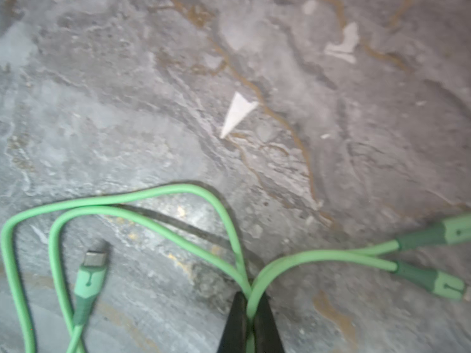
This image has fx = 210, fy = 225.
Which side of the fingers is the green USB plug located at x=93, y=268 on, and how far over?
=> left by 0.077 metres
